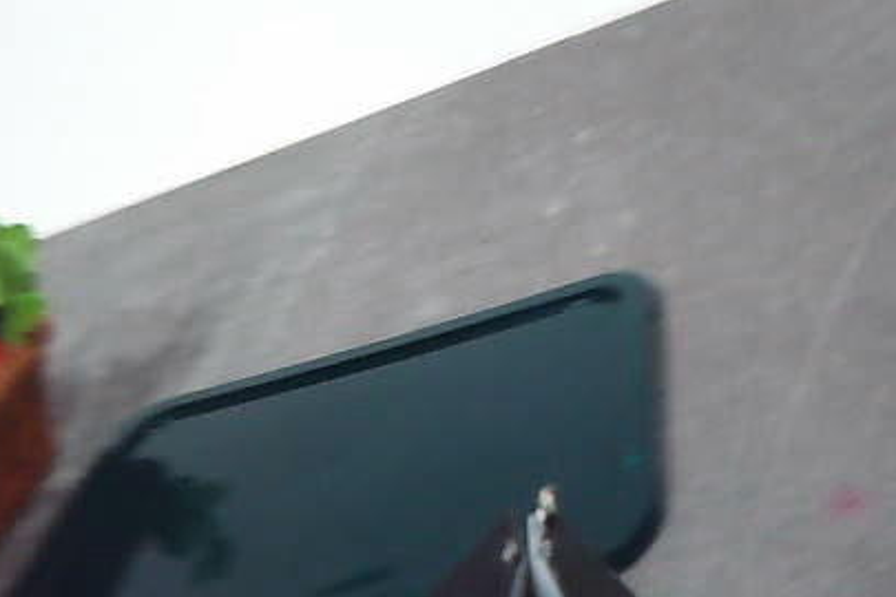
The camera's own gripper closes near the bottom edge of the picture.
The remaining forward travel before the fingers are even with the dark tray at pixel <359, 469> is 23.4 cm.
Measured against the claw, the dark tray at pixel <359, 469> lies left.
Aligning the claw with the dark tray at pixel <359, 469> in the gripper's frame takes 6.5 cm to the left and 11.0 cm down.
